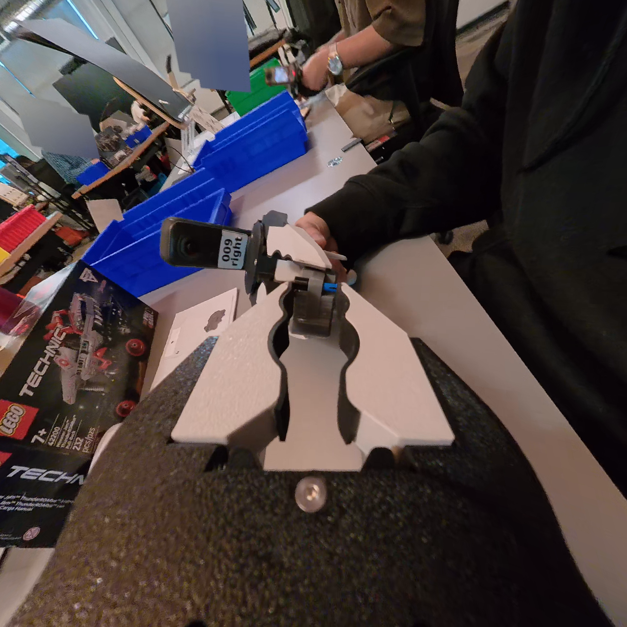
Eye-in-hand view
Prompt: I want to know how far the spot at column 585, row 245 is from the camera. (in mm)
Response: 169

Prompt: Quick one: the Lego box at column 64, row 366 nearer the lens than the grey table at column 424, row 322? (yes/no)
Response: No

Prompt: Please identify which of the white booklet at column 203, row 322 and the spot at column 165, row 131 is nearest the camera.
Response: white booklet at column 203, row 322

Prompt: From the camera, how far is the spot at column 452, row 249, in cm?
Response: 121.8

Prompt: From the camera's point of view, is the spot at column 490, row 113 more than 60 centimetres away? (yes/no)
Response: No

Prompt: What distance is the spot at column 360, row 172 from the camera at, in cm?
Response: 48.3

